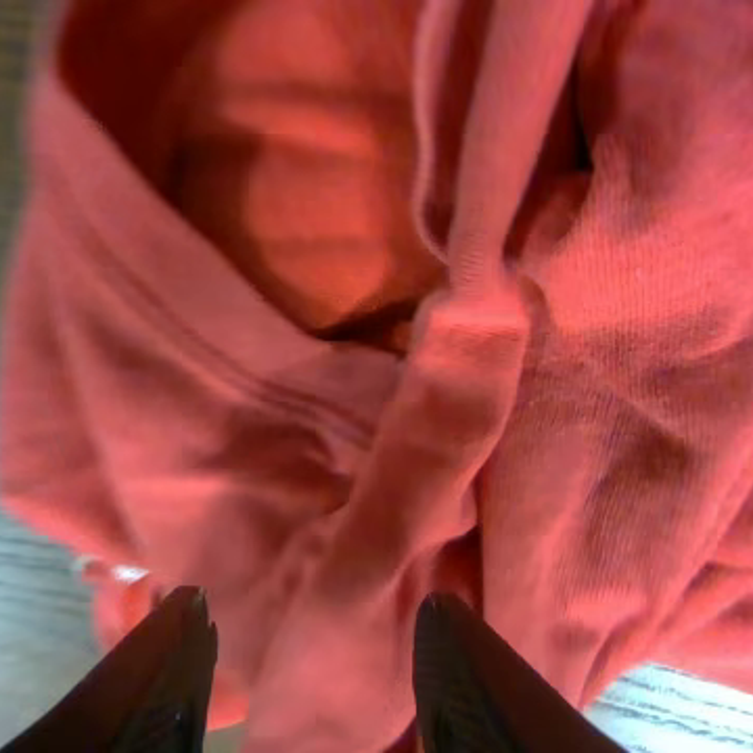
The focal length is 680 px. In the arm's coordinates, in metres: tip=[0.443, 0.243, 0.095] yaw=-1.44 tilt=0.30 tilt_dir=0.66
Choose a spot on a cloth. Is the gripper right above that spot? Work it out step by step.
Cloth: at (494, 312)
Spot straight below the gripper: (328, 560)
Error right in the picture ≈ 0.025 m
Error up in the picture ≈ 0.043 m
Picture right, in the arm's axes = (cos(yaw), sin(yaw)) = (cos(-1.44), sin(-1.44)) = (0.130, -0.991)
Picture up, in the arm's axes = (-sin(yaw), cos(yaw)) = (0.991, 0.130)
Move = error right · picture right + error up · picture up = 0.025 · (0.130, -0.991) + 0.043 · (0.991, 0.130) = (0.046, -0.019) m
New position = tip + move = (0.443, 0.243) + (0.046, -0.019) = (0.489, 0.224) m
Distance to move = √(0.046² + (-0.019)²) = 0.050 m
Lined up (within 0.02 m)? 0.050 ≥ 0.02, so no
